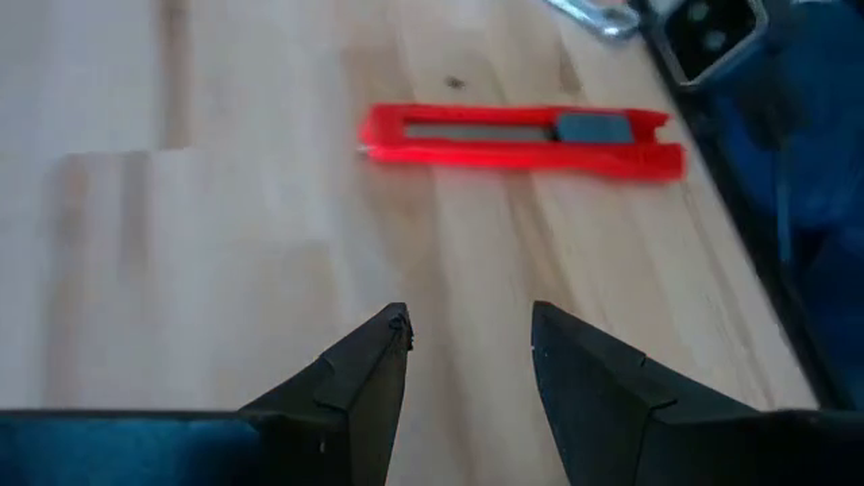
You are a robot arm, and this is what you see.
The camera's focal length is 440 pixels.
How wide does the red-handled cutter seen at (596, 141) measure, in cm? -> Roughly 2.7 cm.
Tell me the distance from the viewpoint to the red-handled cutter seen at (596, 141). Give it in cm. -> Around 18.7 cm.
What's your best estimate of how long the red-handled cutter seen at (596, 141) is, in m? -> Roughly 0.142 m at its longest.
